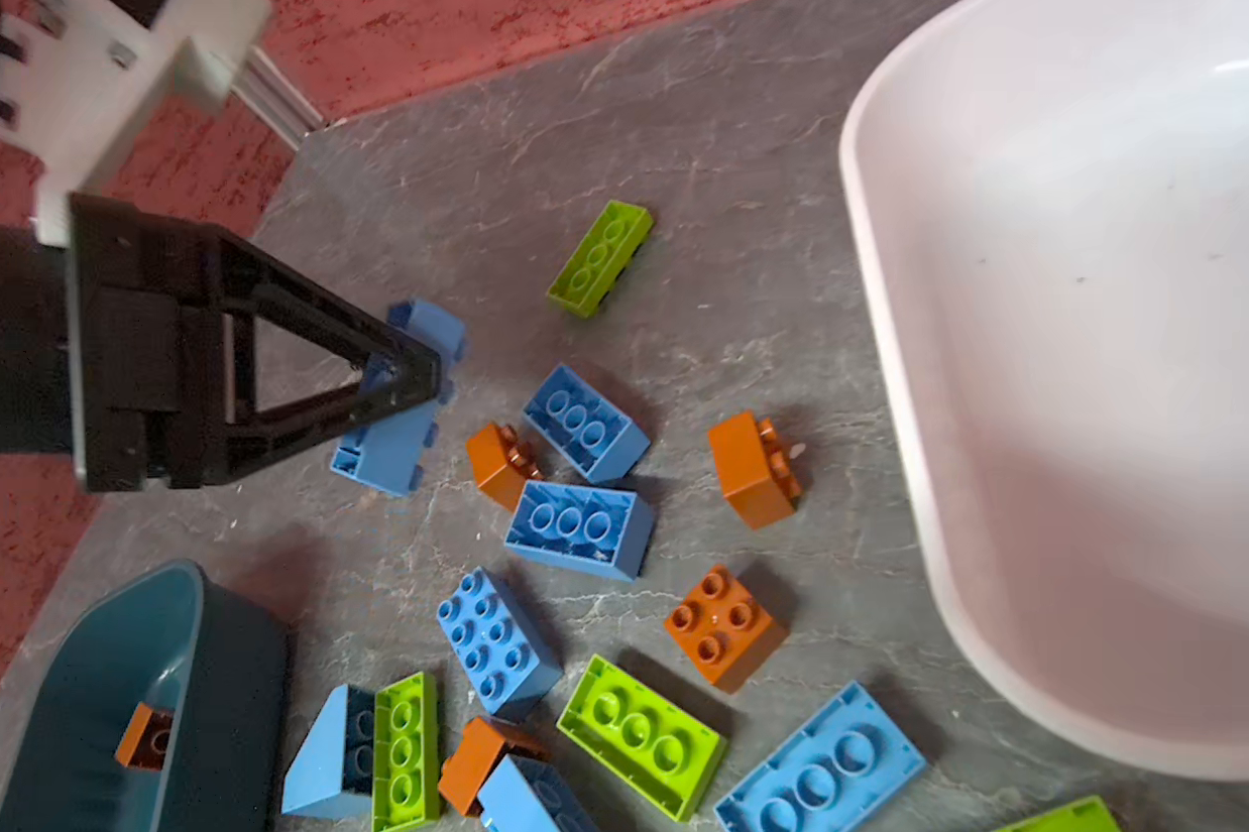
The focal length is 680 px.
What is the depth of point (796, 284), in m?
0.316
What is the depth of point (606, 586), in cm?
30.6
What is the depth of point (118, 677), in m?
0.443
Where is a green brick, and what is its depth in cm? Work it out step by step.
Location: (655, 747)
Edges: (617, 774), (666, 700)
Size in pixels = sqrt((666 - 617)^2 + (774 - 700)^2) = 89 px
Physical size ≈ 3.3 cm
Depth = focal length * physical size / size in pixels = 680 * 3.3 / 89 = 25.2 cm
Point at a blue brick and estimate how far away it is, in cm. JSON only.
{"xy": [850, 759], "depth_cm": 21.9}
